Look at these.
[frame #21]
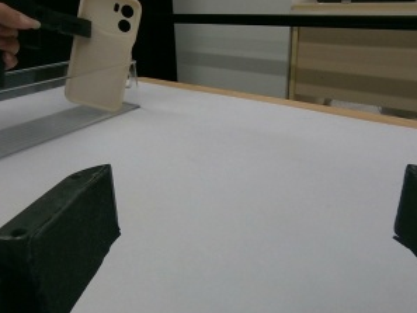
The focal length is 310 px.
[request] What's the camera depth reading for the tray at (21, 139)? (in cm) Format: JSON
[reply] {"answer_cm": 37.5}
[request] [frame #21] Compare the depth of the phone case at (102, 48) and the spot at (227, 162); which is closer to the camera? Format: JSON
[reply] {"answer": "spot at (227, 162)"}
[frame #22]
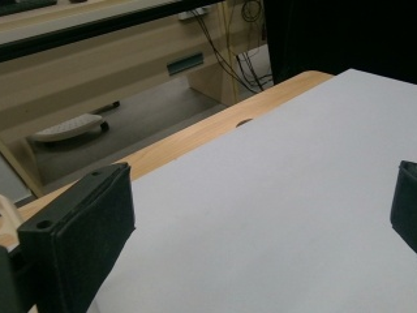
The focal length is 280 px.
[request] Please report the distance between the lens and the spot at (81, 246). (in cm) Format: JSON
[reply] {"answer_cm": 6.8}
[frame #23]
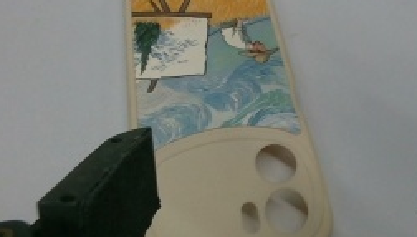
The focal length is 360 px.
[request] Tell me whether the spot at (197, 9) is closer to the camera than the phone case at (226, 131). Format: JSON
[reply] {"answer": false}
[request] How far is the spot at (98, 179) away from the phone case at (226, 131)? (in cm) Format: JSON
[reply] {"answer_cm": 9.7}
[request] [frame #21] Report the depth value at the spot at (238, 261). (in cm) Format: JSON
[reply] {"answer_cm": 20.3}
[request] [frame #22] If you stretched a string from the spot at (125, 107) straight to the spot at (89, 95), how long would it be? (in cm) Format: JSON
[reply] {"answer_cm": 77.8}
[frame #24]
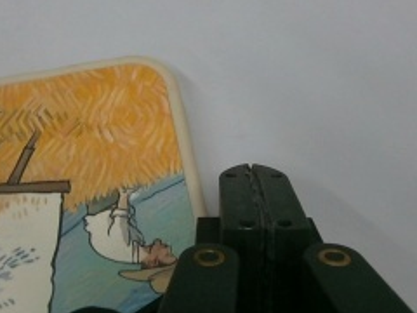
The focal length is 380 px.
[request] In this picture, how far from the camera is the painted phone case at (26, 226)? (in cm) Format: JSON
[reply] {"answer_cm": 11.5}
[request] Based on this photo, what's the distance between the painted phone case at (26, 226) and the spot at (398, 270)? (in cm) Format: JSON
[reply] {"answer_cm": 12.7}
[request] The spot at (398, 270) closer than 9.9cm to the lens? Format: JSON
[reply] {"answer": false}
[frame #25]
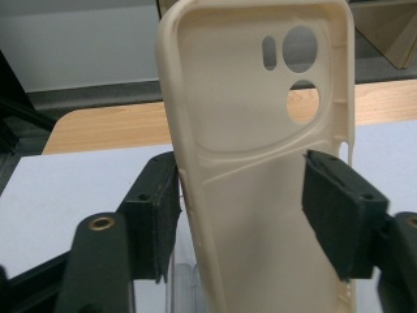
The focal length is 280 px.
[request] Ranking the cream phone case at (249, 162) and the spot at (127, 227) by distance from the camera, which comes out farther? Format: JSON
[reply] {"answer": "cream phone case at (249, 162)"}
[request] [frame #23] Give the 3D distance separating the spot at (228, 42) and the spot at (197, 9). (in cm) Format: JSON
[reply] {"answer_cm": 2.8}
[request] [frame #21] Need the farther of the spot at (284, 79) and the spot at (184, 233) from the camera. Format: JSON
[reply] {"answer": "spot at (284, 79)"}
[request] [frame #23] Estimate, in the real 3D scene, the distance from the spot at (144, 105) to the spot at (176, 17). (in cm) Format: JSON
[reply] {"answer_cm": 5.4}
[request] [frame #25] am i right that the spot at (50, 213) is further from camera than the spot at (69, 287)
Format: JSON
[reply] {"answer": true}
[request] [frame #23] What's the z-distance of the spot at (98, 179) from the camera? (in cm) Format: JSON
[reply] {"answer_cm": 7.4}
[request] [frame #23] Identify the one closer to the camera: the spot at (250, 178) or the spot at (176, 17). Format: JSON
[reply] {"answer": "spot at (250, 178)"}
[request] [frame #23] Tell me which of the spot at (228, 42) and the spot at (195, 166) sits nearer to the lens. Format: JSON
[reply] {"answer": "spot at (195, 166)"}
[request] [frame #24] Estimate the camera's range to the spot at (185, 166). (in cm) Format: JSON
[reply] {"answer_cm": 13.0}
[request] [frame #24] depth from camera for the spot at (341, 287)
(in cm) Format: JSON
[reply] {"answer_cm": 6.4}
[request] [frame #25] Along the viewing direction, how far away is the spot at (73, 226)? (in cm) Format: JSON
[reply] {"answer_cm": 21.8}
